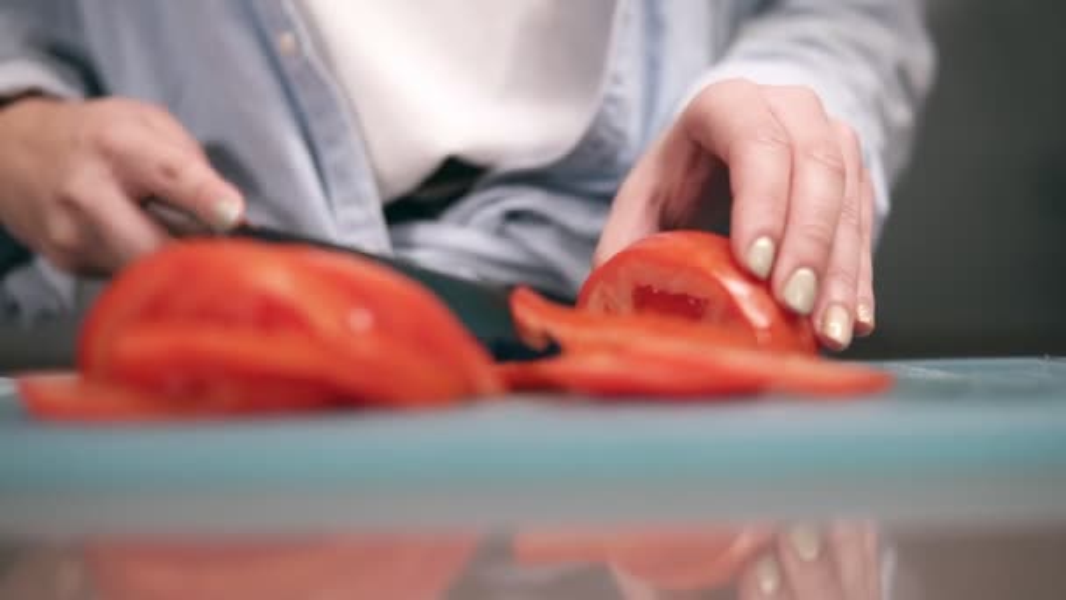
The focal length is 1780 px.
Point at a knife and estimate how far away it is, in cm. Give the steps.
Position in the image: (440, 285)
Opposite edges: (149, 200), (556, 348)
Size in the image = sqrt((556 - 149)**2 + (348 - 200)**2) = 433 px
Real size ~ 15.0 cm
Distance from the camera = focal length * real size / size in the image = 1780 * 15.0 / 433 = 61.7 cm
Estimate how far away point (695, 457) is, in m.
0.442
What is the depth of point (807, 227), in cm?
60.2
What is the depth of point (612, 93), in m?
0.798
